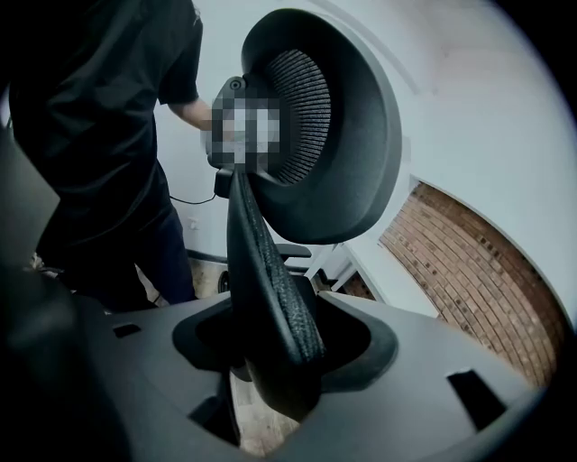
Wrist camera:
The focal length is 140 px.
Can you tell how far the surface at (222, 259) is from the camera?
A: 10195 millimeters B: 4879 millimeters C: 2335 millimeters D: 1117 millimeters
D
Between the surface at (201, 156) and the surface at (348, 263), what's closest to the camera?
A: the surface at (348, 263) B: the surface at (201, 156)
B
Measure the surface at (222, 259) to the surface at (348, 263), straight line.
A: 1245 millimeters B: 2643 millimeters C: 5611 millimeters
A
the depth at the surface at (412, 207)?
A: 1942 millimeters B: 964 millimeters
B
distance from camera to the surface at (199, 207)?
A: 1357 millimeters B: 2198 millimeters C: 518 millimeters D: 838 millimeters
D
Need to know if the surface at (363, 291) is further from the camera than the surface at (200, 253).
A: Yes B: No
A
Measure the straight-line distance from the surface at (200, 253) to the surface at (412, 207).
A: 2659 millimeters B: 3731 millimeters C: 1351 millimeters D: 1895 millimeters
D
